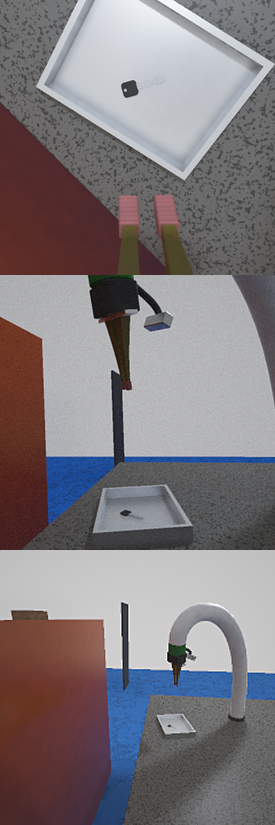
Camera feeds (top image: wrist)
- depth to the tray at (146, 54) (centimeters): 35.6
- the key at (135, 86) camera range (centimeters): 36.5
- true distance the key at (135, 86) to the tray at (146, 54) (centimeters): 3.9
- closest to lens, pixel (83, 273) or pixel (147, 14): pixel (147, 14)
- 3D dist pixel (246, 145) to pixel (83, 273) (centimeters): 62.0
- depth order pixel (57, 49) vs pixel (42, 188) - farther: pixel (42, 188)
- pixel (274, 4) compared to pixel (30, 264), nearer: pixel (274, 4)
